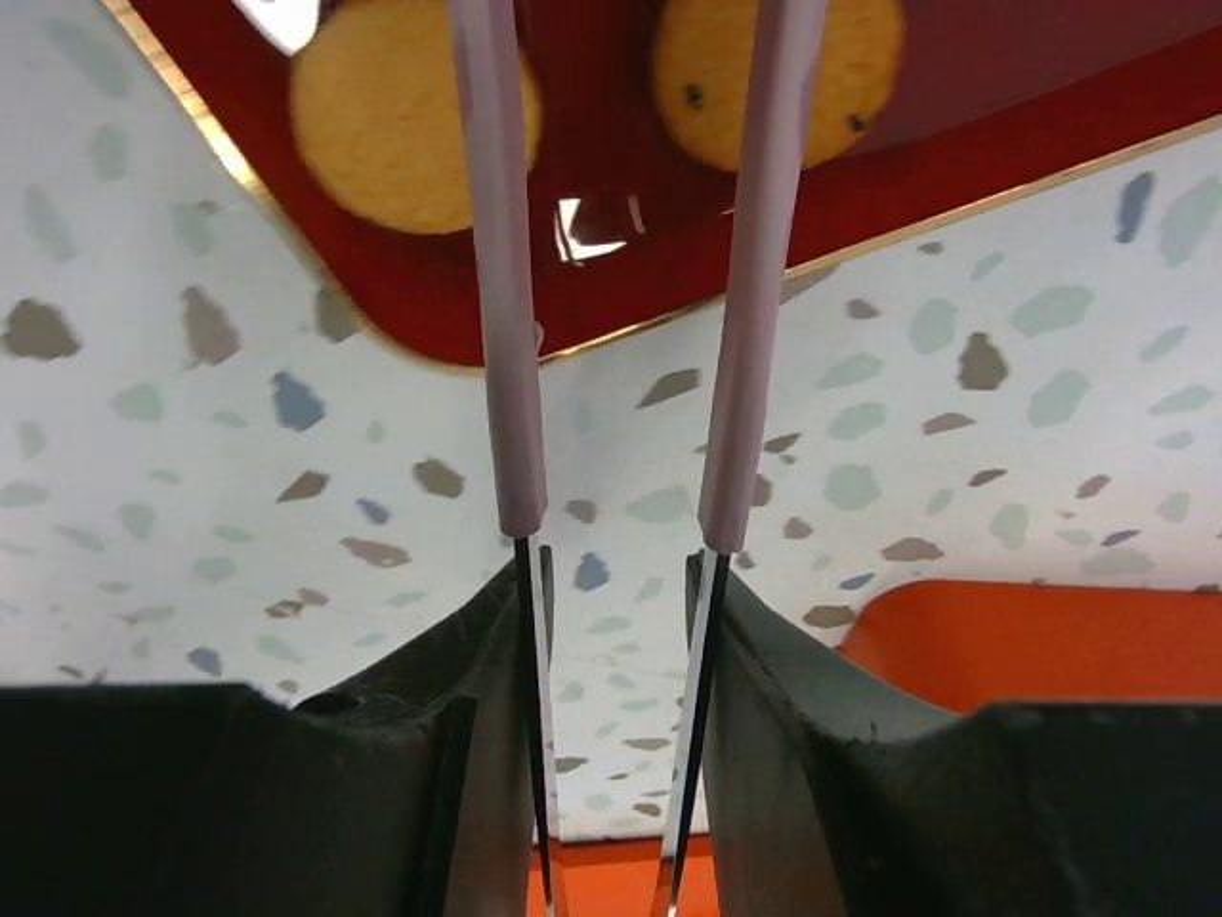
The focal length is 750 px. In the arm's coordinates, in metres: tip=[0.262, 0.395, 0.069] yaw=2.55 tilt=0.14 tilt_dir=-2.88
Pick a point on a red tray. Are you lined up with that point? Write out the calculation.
Red tray: at (1114, 75)
Spot straight below the gripper: (599, 387)
Gap right in the image ≈ 0.098 m
Gap up in the image ≈ 0.073 m
Image right, in the arm's axes = (cos(yaw), sin(yaw)) = (cos(2.55), sin(2.55)) = (-0.830, 0.558)
Image up, in the arm's axes = (-sin(yaw), cos(yaw)) = (-0.558, -0.830)
Move = gap right × image right + gap up × image up = 0.098 × (-0.830, 0.558) + 0.073 × (-0.558, -0.830) = (-0.122, -0.006) m
Goal = tip + move = (0.262, 0.395) + (-0.122, -0.006) = (0.140, 0.389) m
Length of the move = √((-0.122)² + (-0.006)²) = 0.122 m
Lined up (within 0.02 m)? 0.122 ≥ 0.02, so no
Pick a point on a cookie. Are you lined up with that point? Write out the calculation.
Cookie: at (371, 86)
Spot straight below the gripper: (599, 387)
Gap right in the image ≈ -0.038 m
Gap up in the image ≈ 0.074 m
Image right, in the arm's axes = (cos(yaw), sin(yaw)) = (cos(2.55), sin(2.55)) = (-0.830, 0.558)
Image up, in the arm's axes = (-sin(yaw), cos(yaw)) = (-0.558, -0.830)
Move = gap right × image right + gap up × image up = -0.038 × (-0.830, 0.558) + 0.074 × (-0.558, -0.830) = (-0.010, -0.083) m
Goal = tip + move = (0.262, 0.395) + (-0.010, -0.083) = (0.252, 0.312) m
Length of the move = √((-0.010)² + (-0.083)²) = 0.084 m
Lined up (within 0.02 m)? 0.084 ≥ 0.02, so no
